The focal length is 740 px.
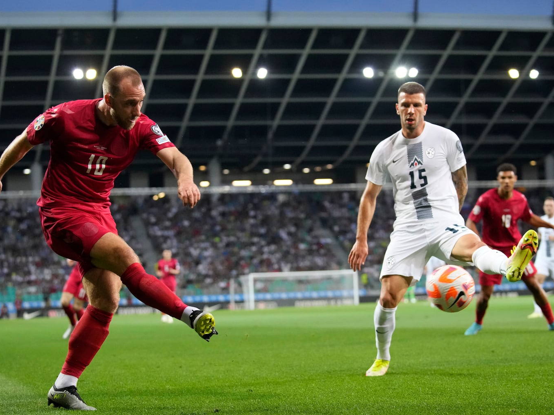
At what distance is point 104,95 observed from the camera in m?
4.80

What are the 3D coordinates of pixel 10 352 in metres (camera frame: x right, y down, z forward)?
(-3.82, 2.08, 10.69)

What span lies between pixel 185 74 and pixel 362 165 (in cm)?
1273

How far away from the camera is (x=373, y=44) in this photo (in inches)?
1244

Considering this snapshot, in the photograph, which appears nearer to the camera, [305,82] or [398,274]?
[398,274]

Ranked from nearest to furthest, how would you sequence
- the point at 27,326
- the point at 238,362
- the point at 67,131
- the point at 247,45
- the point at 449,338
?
1. the point at 67,131
2. the point at 238,362
3. the point at 449,338
4. the point at 27,326
5. the point at 247,45

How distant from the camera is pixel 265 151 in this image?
117 ft

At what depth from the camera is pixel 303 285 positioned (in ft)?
91.6

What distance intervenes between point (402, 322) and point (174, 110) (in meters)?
22.5

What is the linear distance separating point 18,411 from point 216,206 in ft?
107

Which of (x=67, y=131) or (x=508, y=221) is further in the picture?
(x=508, y=221)

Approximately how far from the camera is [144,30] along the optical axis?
29591mm

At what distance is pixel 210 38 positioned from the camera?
3000cm

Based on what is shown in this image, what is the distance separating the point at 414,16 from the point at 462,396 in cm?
2665

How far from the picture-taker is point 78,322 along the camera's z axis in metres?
5.08

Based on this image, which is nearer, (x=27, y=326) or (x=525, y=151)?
(x=27, y=326)

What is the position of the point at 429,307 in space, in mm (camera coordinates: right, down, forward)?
(4569, 3019, 22088)

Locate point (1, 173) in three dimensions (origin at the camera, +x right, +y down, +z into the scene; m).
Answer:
(-1.84, -0.23, 4.98)

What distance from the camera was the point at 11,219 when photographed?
114 ft

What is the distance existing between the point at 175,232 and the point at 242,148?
17.0 feet

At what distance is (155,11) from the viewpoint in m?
28.4

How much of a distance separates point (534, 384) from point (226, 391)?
87.1 inches

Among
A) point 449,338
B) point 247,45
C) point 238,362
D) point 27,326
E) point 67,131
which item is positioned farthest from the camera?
point 247,45
